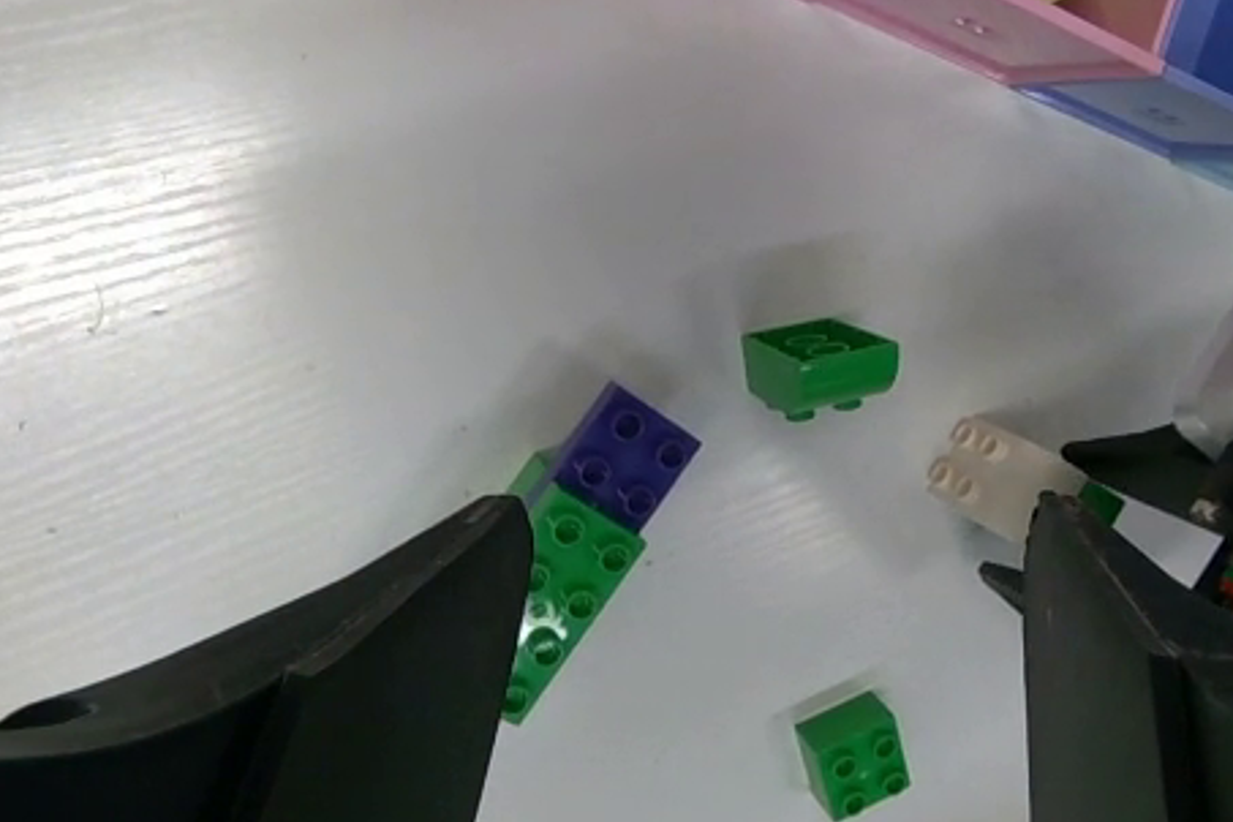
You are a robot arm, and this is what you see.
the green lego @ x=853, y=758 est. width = 3 centimeters.
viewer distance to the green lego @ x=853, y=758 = 37 centimeters.
